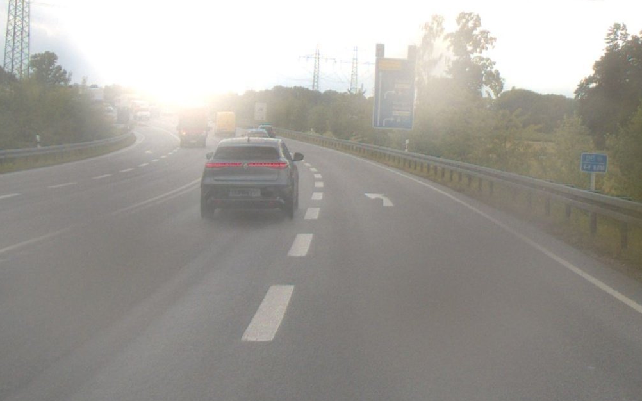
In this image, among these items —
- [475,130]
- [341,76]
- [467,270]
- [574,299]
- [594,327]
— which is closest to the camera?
[594,327]

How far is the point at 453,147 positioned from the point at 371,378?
57.8m

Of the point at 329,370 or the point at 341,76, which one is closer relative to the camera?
the point at 329,370

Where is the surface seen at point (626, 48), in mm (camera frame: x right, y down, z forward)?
(5783, -2738, 19178)

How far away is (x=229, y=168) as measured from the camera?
60.8ft

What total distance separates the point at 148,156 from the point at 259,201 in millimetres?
2058

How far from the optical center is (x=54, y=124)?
68488mm

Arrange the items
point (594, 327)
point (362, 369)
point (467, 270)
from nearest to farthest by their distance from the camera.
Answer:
point (362, 369), point (594, 327), point (467, 270)

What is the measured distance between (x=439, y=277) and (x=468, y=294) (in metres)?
1.33

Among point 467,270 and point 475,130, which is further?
point 475,130

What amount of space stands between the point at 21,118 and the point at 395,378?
65707 mm

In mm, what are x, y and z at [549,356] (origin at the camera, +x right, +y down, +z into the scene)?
(1656, 1076, 7490)

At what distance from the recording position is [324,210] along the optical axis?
22532 mm

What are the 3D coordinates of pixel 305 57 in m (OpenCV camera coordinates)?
(-1.06, -9.25, 69.93)

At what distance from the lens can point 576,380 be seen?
21.8ft

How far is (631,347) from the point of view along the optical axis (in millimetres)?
7701

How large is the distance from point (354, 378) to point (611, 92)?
13.9 meters

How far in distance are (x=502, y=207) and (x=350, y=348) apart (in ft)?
52.5

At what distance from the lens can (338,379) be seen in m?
7.00

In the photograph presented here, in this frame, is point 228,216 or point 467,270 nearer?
point 467,270

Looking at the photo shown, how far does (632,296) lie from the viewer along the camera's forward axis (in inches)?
402

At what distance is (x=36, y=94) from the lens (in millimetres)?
80011

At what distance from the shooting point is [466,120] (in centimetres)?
6449
